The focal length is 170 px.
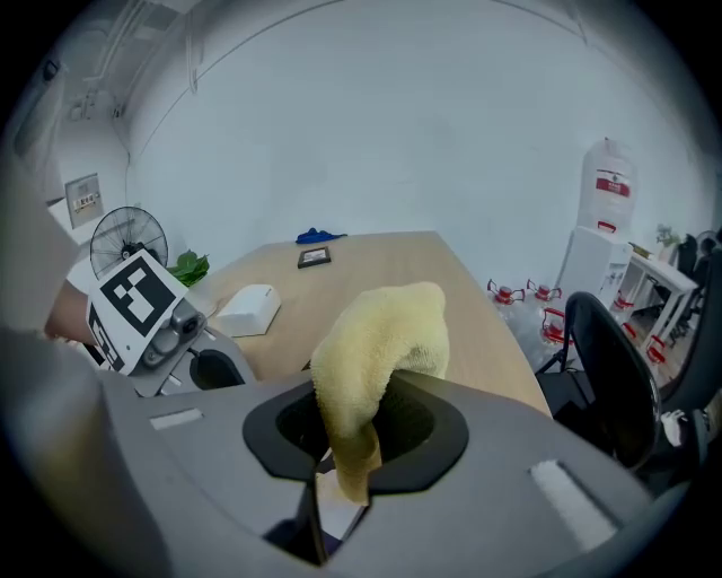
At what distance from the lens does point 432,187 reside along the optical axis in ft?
2.231

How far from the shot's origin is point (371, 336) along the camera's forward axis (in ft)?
0.265

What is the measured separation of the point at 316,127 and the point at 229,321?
2.875 ft

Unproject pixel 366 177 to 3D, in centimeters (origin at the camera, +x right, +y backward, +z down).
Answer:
(2.4, -71.3, -48.9)

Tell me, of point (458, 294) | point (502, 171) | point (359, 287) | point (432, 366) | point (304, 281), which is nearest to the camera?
point (432, 366)

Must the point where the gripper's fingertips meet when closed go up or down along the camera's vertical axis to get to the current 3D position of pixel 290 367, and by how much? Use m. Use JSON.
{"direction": "down", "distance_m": 0.068}

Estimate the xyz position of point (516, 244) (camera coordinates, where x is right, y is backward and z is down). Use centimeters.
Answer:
(81.3, -69.9, -20.7)

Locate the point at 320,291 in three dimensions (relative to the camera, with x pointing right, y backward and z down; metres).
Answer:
(-0.096, -0.403, 0.019)

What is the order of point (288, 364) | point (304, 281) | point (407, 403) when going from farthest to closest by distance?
1. point (304, 281)
2. point (288, 364)
3. point (407, 403)

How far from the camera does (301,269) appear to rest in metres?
0.543

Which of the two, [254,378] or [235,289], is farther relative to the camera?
[235,289]

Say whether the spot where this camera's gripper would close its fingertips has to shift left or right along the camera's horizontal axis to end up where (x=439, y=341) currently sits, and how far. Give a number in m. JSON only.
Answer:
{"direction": "right", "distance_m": 0.053}

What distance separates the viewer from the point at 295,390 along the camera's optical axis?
68 mm

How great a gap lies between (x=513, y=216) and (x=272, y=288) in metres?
1.051

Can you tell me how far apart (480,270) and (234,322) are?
1040 millimetres

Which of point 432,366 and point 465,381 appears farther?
point 465,381

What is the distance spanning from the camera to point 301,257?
0.614m

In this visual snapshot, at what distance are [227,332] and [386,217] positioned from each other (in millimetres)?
767

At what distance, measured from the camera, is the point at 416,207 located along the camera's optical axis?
2.422 feet

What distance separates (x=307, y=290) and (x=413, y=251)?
0.371 metres

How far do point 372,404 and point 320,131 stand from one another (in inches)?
37.99

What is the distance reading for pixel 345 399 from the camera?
0.238 feet

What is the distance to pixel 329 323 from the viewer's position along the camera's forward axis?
0.983ft

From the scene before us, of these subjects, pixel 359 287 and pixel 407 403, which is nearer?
pixel 407 403

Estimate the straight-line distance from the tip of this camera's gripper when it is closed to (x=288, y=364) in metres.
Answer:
0.172

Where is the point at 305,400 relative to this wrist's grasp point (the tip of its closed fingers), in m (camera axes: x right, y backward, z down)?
(-0.018, 0.041, -0.001)

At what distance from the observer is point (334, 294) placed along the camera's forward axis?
38.7 centimetres
